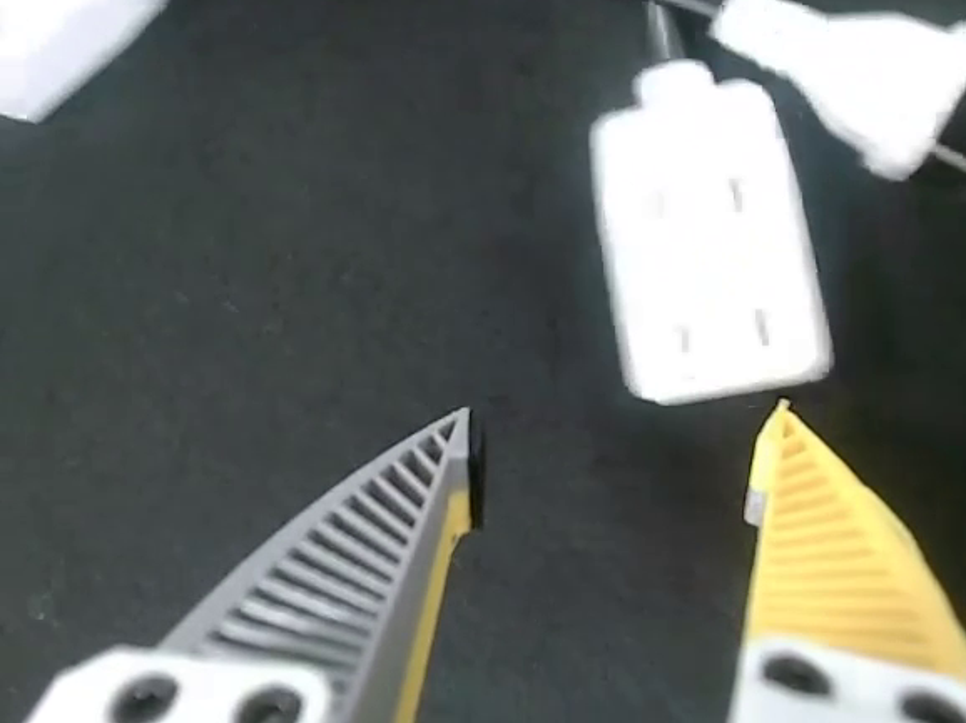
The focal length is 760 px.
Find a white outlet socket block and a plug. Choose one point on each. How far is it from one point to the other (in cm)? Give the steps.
White outlet socket block: pixel (719, 309), depth ≈ 12.1 cm
Plug: pixel (886, 79), depth ≈ 12.0 cm
Offset across the image ≈ 4.4 cm
Depth offset = 12.1 - 12.0 = 0.1 cm
Total distance = √(offset across the image² + depth offset²) = √(4.4² + 0.1²) = 4.4 cm
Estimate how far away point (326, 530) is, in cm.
9.5
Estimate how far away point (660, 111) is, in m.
0.13
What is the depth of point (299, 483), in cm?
16.2
